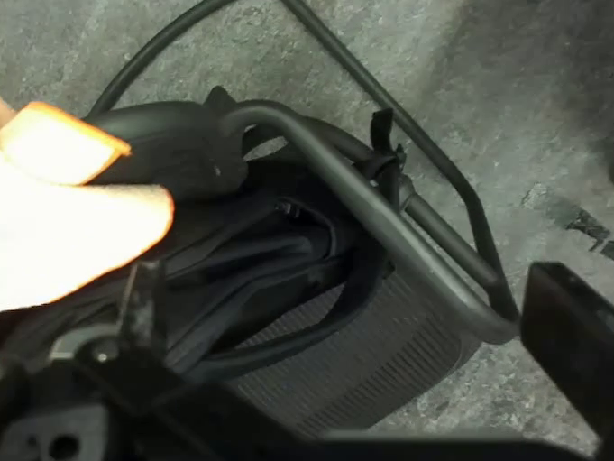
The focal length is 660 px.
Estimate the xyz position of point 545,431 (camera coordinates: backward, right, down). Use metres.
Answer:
(-1.480, 0.487, 0.416)

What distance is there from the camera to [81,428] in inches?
4.37

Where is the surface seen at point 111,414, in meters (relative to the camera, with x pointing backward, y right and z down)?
(-0.103, -0.031, 0.029)

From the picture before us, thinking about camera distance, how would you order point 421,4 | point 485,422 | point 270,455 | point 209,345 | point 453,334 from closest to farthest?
point 270,455 < point 209,345 < point 453,334 < point 421,4 < point 485,422

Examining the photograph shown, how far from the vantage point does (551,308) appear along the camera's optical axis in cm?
15.5

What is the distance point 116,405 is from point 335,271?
0.581 m

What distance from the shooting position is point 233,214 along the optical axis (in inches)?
21.90

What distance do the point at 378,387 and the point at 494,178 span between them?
1.638 feet

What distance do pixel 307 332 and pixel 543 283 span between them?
1.430 feet

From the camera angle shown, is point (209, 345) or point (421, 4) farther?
point (421, 4)

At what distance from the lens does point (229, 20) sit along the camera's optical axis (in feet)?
3.811

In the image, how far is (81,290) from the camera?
483 millimetres

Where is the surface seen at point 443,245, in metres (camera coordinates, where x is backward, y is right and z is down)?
(-0.791, 0.153, 0.017)

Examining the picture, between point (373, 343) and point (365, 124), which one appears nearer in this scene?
point (373, 343)

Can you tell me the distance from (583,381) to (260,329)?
45.9 centimetres

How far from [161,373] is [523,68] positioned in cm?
118.6

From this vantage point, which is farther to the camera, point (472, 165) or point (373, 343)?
point (472, 165)

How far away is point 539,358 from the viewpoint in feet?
0.528

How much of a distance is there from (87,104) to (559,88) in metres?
0.851

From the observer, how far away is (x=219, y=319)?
1.573ft

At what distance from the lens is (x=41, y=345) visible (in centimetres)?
47.9

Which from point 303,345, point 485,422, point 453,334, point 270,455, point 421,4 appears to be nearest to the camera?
point 270,455

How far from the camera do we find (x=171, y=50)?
1183mm
